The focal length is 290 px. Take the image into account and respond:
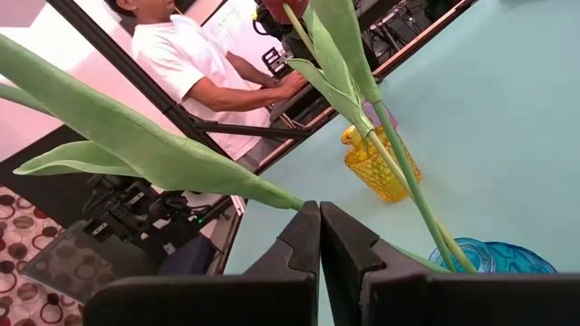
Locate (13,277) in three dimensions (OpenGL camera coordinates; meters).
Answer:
(-1.805, -0.733, -1.864)

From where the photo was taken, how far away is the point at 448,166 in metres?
0.349

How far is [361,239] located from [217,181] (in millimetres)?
53

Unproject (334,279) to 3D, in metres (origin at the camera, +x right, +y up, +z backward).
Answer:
(0.011, -0.033, -0.082)

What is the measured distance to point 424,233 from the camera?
298mm

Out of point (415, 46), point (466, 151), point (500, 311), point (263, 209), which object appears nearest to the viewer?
point (500, 311)

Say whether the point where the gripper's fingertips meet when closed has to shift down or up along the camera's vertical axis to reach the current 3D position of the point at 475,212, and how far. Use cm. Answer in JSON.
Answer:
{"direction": "down", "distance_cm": 2.9}

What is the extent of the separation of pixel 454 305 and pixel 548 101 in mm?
385

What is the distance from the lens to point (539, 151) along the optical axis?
277mm

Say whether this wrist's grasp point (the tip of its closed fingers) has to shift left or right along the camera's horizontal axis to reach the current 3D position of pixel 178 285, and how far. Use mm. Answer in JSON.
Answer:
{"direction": "left", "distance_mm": 24}

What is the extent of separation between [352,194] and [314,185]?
12.0 centimetres

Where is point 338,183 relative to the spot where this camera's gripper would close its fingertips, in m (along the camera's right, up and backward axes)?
(0.062, -0.016, -0.392)

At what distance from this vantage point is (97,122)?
8.9 centimetres

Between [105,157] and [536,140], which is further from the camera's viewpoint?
[536,140]

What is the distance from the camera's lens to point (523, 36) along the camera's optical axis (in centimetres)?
43.7

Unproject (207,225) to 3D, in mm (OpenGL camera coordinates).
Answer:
(-272, -196, -912)

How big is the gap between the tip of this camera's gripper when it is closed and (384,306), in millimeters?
60

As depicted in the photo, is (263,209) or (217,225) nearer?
(263,209)

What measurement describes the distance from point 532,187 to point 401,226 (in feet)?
0.409

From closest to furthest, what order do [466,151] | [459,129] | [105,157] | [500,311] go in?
1. [500,311]
2. [105,157]
3. [466,151]
4. [459,129]

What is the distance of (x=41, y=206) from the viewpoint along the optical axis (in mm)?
2072

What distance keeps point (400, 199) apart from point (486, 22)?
441mm

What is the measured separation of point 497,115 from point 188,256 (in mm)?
1934

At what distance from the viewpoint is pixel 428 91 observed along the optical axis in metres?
0.521

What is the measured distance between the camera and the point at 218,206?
2.984ft

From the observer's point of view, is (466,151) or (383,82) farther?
(383,82)

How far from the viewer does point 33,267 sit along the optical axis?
1732 millimetres
